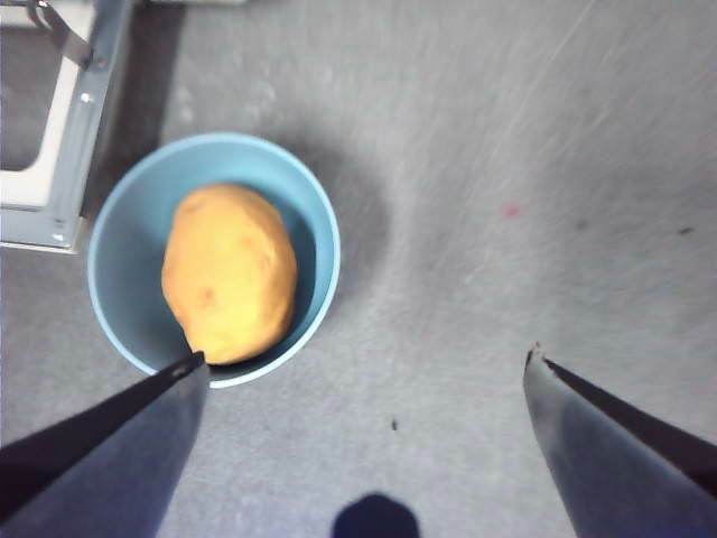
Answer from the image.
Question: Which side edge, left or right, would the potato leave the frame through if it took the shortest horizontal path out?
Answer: left

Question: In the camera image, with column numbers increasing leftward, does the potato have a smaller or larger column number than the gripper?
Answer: larger

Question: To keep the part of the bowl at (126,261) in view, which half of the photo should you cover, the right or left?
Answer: right

